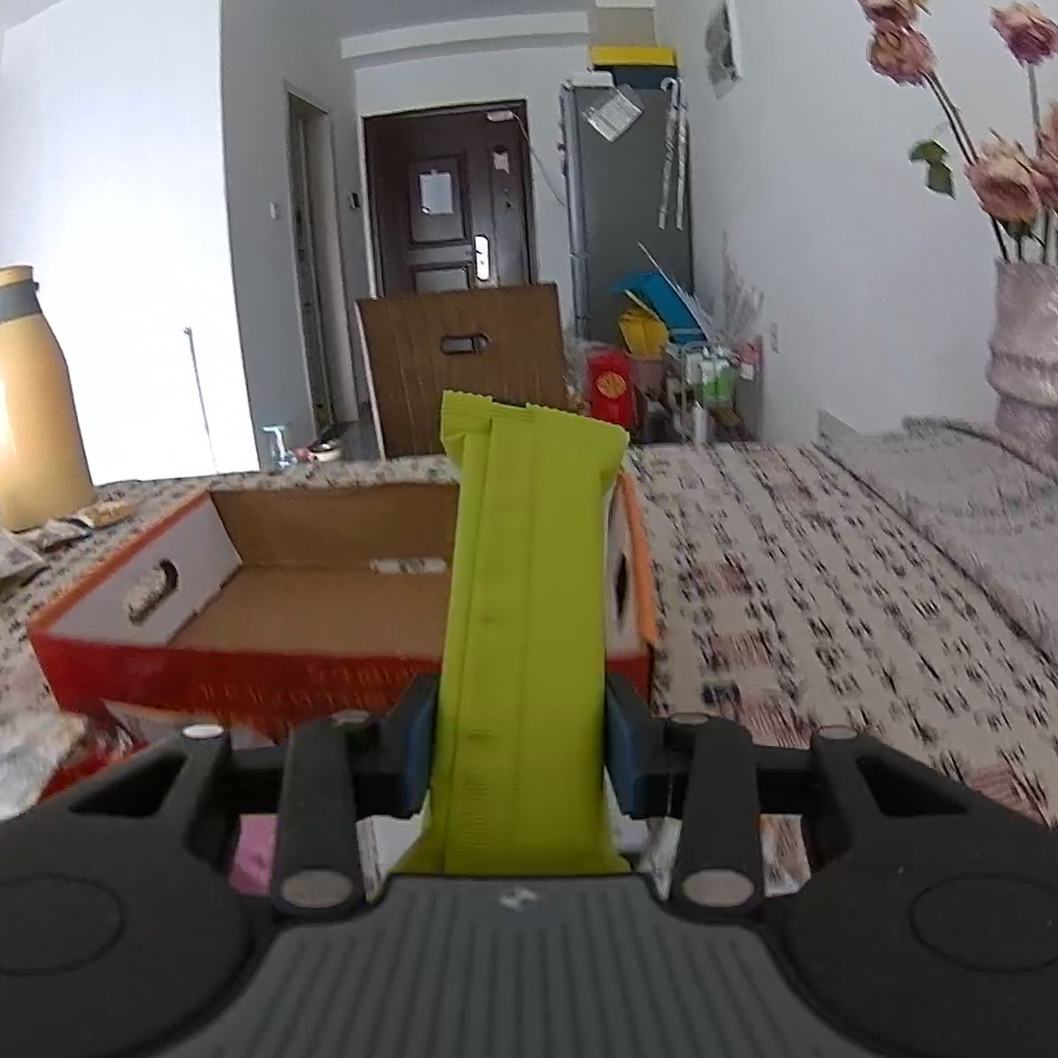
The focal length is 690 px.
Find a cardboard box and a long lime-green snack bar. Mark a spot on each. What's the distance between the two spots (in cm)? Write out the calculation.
Cardboard box: pixel (495, 343), depth: about 126.3 cm
Long lime-green snack bar: pixel (520, 699), depth: about 11.5 cm
Difference in the image plane: about 38.2 cm
Depth difference = 126.3 - 11.5 = 114.8 cm
Straight-line distance = sqrt(difference in the image plane^2 + depth difference^2) = sqrt(38.2^2 + 114.8^2) = 121.0 cm
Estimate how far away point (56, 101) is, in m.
2.13
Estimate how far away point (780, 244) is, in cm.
168.9
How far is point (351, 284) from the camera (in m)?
4.08
